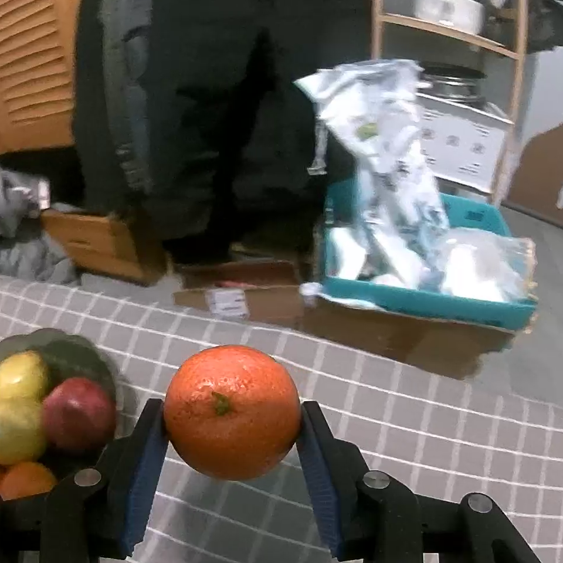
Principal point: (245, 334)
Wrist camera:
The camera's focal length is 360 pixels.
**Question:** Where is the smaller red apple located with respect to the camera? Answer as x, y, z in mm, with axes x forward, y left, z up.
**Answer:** 281, 130, -79

